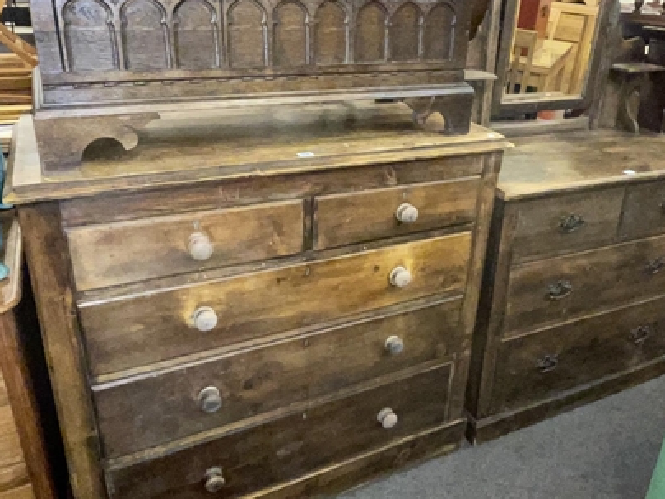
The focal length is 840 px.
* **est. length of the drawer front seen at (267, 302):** 89.3 cm
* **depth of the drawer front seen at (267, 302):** 192.3 cm
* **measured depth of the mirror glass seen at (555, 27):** 249.3 cm
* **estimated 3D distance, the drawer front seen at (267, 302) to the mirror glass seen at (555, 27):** 122.9 cm
